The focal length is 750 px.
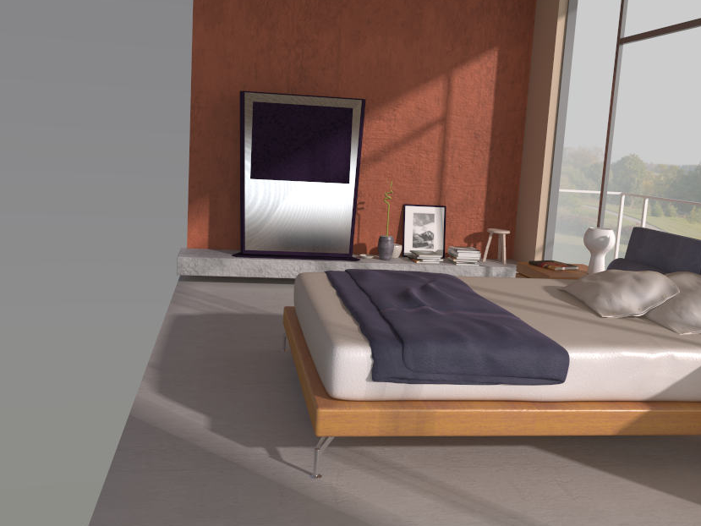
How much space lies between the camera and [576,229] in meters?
24.1

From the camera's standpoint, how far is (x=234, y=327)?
5635mm

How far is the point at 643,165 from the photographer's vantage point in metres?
22.9

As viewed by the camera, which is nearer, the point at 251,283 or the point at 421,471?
the point at 421,471

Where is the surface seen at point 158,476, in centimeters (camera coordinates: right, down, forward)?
(-80, 89, 312)

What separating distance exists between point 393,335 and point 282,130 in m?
4.23

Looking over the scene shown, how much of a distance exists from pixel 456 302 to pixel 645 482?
1264 millimetres

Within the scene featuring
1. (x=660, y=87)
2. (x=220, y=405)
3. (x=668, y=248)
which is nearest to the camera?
(x=220, y=405)

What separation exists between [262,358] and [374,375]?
1832 millimetres

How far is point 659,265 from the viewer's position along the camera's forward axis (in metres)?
4.82

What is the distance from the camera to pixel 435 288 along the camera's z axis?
4.23 metres

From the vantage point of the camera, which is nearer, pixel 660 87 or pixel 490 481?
pixel 490 481

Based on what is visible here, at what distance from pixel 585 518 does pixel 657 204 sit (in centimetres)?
2170

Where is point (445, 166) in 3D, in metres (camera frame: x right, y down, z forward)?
(1.00, -1.02, 7.92)

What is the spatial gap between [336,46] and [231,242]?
2.25 metres

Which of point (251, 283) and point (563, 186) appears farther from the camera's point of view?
point (563, 186)

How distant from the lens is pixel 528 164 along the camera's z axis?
7.85m

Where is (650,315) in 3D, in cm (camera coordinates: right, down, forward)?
(161, 28, 403)

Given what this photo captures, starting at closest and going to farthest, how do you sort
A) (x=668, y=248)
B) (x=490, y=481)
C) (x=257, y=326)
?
(x=490, y=481) < (x=668, y=248) < (x=257, y=326)

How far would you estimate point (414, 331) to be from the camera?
3372mm

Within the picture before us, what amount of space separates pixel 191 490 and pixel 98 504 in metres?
0.36

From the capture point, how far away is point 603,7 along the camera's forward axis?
22981 mm

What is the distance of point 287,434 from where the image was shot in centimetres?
365
